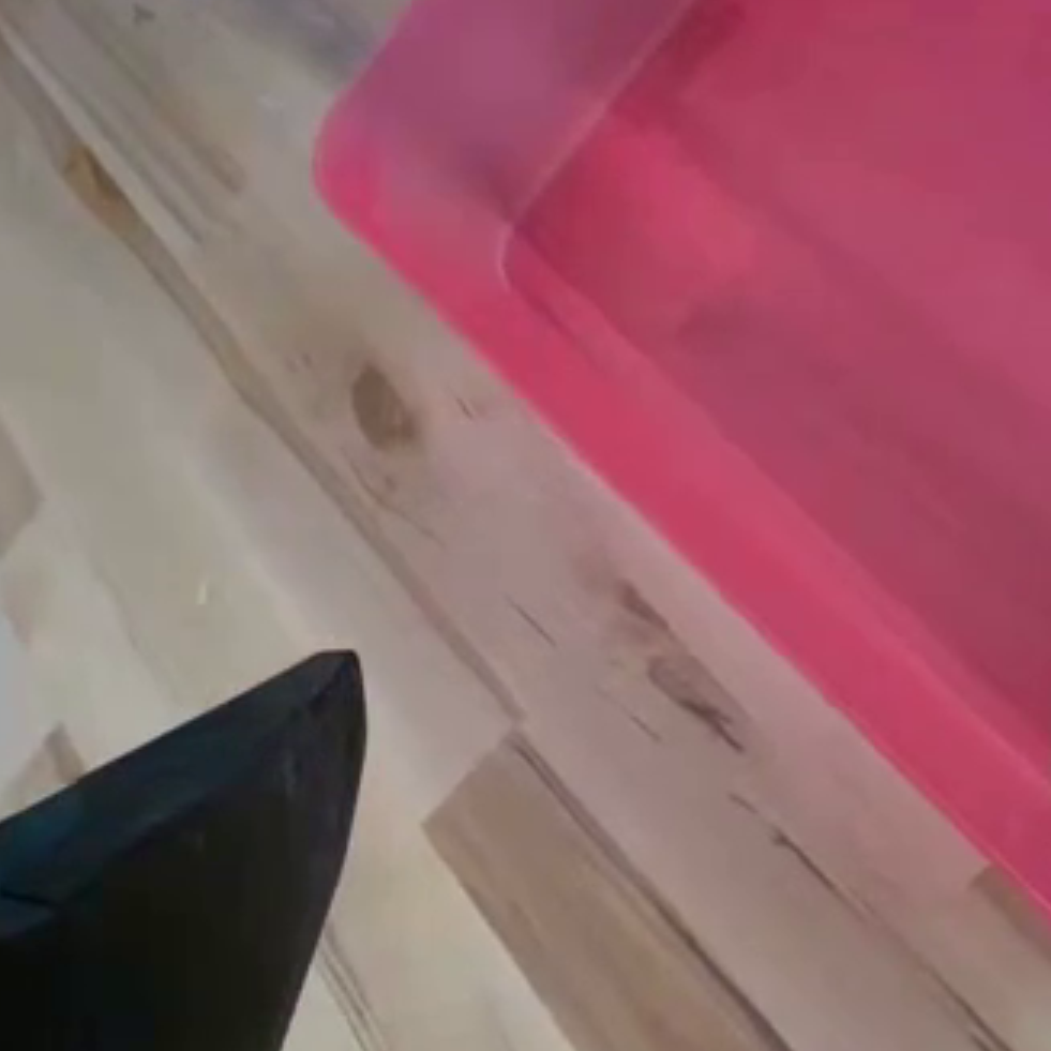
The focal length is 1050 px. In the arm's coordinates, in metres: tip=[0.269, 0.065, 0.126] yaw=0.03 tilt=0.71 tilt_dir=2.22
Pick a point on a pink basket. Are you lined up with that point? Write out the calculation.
Pink basket: pixel (1049, 271)
Where the gripper would land, going straight down: (967, 719)
Offset right in the picture ≈ 0.024 m
Offset up in the picture ≈ 0.101 m
Picture right, in the arm's axes = (cos(yaw), sin(yaw)) = (cos(0.03), sin(0.03)) = (1.000, 0.030)
Picture up, in the arm's axes = (-sin(yaw), cos(yaw)) = (-0.030, 1.000)
Move = offset right × picture right + offset up × picture up = 0.024 × (1.000, 0.030) + 0.101 × (-0.030, 1.000) = (0.021, 0.102) m
Target = tip + move = (0.269, 0.065) + (0.021, 0.102) = (0.290, 0.167) m
Distance to move = √(0.021² + 0.102²) = 0.104 m
Lined up (within 0.02 m)? 0.104 ≥ 0.02, so no
